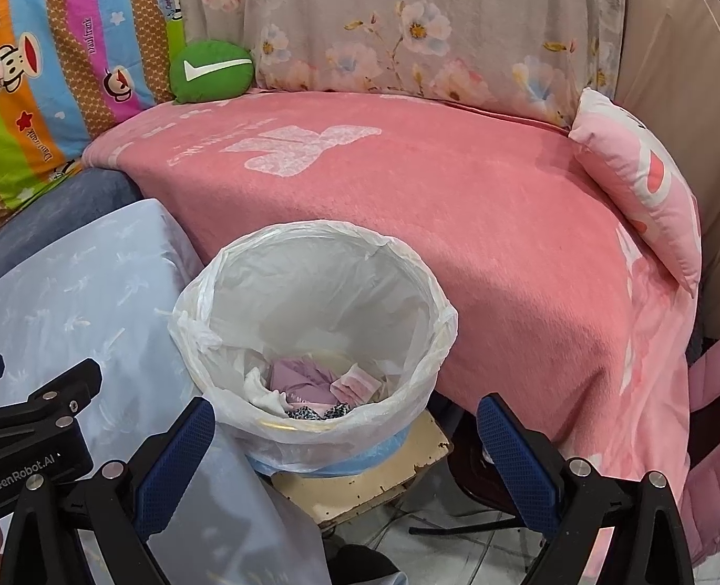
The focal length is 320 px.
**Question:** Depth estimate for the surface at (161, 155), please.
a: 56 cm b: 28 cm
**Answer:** a

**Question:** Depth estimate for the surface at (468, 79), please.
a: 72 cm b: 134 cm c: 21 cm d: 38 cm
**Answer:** a

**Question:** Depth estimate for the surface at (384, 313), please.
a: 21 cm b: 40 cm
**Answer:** b

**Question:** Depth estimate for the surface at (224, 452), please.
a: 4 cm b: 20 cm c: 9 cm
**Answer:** b

